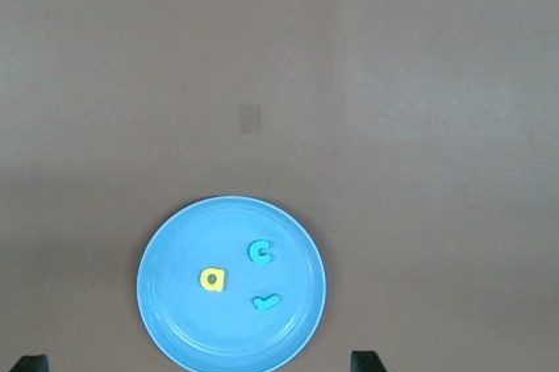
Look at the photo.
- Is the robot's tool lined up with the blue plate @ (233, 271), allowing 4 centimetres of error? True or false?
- false
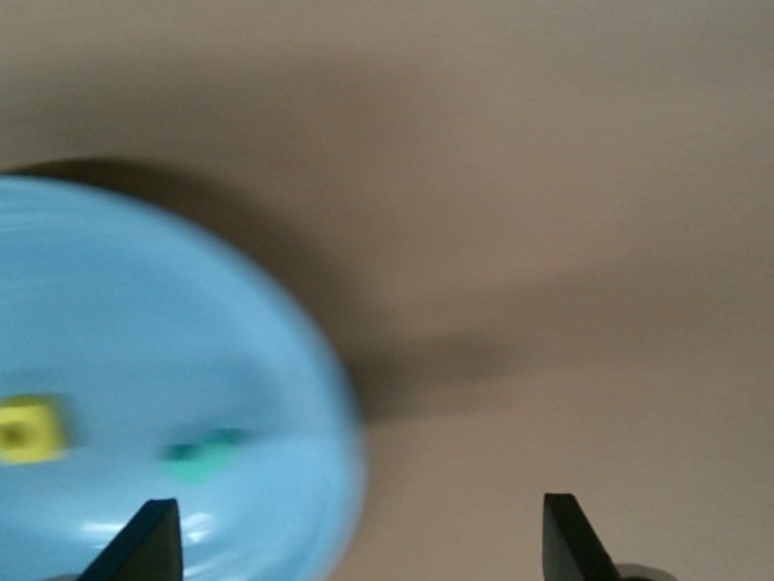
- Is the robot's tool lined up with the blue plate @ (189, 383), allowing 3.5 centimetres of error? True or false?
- false
